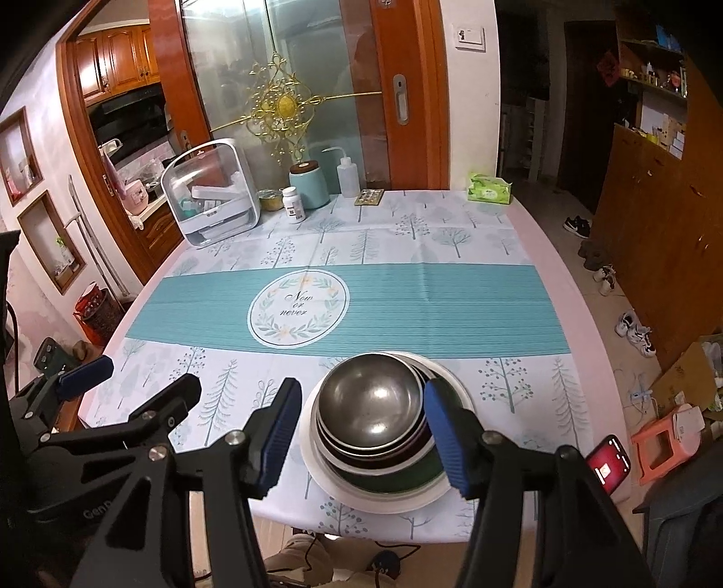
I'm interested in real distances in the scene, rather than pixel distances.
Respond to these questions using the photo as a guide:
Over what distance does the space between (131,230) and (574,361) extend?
1.828m

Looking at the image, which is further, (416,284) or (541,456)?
(416,284)

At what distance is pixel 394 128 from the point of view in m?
0.691

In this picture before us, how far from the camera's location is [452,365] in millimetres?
390

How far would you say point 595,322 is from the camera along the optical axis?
1198 millimetres

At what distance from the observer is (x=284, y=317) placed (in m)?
0.496

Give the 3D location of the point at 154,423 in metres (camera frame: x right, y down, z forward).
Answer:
(-0.085, 0.045, 0.083)

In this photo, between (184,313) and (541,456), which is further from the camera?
(184,313)

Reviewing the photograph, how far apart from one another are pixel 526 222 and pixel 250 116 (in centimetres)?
90.2

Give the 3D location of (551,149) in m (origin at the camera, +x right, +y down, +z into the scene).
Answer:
(2.148, -1.842, 2.171)

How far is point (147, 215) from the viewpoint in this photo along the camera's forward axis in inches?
47.04

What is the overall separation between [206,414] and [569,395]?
56.7cm

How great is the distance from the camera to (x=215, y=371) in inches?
16.90

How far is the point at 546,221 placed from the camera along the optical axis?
1895 mm

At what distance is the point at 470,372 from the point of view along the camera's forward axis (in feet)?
1.235

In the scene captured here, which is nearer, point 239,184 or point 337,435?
point 337,435

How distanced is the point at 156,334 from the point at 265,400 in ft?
1.191

